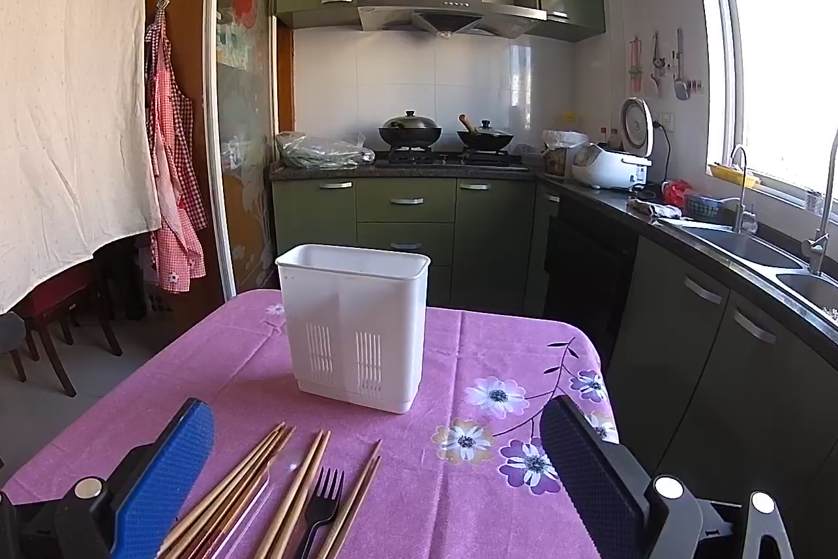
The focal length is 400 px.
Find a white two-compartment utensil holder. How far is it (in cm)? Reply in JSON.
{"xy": [354, 320], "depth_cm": 37.6}
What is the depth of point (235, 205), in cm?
146.8
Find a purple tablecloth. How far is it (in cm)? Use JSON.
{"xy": [473, 547], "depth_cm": 25.9}
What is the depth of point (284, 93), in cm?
202.5
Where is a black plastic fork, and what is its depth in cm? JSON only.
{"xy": [311, 529], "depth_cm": 27.4}
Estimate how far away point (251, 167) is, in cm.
162.5
